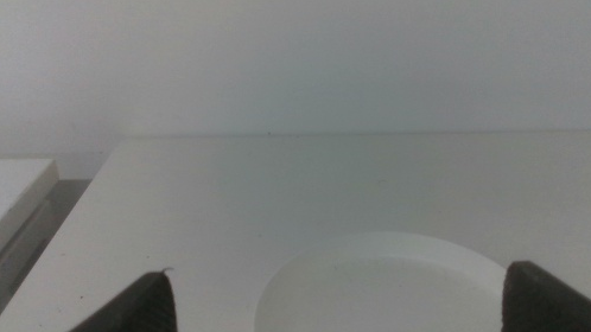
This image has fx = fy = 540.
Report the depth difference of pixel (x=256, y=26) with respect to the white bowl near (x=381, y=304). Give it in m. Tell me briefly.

Roughly 0.211 m farther from the camera.

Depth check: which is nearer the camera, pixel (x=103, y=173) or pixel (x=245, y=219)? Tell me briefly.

Pixel (x=245, y=219) is closer.

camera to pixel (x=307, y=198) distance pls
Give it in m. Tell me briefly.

That's 0.516 m.

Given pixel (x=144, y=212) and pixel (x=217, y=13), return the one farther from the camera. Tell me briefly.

I'd go with pixel (x=217, y=13).

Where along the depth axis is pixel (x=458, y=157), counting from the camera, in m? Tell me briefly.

I'd estimate 0.589 m.

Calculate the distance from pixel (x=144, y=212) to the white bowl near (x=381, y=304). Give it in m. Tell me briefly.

Somewhere around 0.240 m.

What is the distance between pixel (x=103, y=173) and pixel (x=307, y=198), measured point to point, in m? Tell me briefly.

~0.221 m

